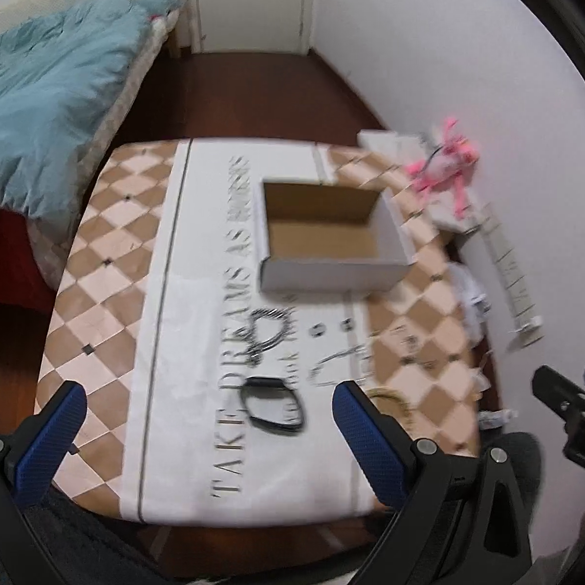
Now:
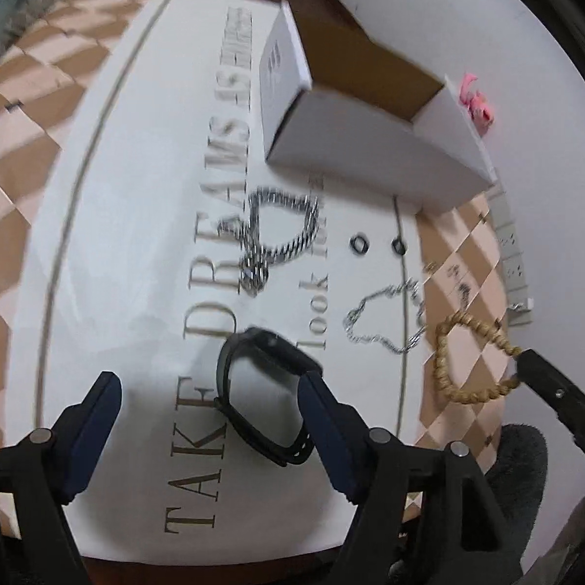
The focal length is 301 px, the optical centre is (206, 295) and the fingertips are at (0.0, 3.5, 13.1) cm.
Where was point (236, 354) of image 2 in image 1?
[248, 394]
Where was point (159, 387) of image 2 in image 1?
[208, 415]
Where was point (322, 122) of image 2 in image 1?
[282, 270]
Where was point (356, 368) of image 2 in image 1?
[318, 400]
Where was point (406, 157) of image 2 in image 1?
[339, 272]
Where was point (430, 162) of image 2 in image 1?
[357, 270]
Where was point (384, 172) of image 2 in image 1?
[332, 284]
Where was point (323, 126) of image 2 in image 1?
[283, 271]
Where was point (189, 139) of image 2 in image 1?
[215, 283]
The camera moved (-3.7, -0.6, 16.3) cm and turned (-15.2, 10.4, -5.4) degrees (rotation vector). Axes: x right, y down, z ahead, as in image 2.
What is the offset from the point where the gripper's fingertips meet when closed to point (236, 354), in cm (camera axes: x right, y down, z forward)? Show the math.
In image 1: (248, 394)
Lens distortion: small
With the camera's turn undone = (248, 394) rotated by (15.2, -10.4, 5.4) degrees = (187, 311)
Disparity in x = 187 − 236 = -49 px
Pixels from centre = 187 − 206 = -19 px
Depth = (focal length × move right − pixels from centre × move ahead) ÷ disparity = (301 × (-3.7) − (-19) × 16.3) ÷ (-49) = (-1113.7 − (-309.7)) ÷ (-49) = -804 ÷ (-49) = 16.4 cm
Right of the camera = (x − centre x) × depth ÷ focal length = (236 − 206) × 16.4 ÷ 301 = 1.6 cm
Down from the camera = (y − centre y) × depth ÷ focal length = (354 − 295) × 16.4 ÷ 301 = 3.2 cm
From the fingertips = (right, down, depth) − fingertips = (1.6, 3.2, 16.4) − (0.0, 3.5, 13.1) = (1.6, -0.3, 3.3) cm
Between the fingers? no
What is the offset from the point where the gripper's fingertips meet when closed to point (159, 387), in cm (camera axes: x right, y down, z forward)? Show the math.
In image 1: (208, 415)
Lens distortion: too large to triangulate
Estimated depth ≈ 14.7 cm
Right of the camera ≈ -2.4 cm
Down from the camera ≈ 4.7 cm
From the fingertips = (right, down, depth) − fingertips = (-2.4, 4.7, 14.7) − (0.0, 3.5, 13.1) = (-2.4, 1.2, 1.6) cm
Between the fingers? maybe
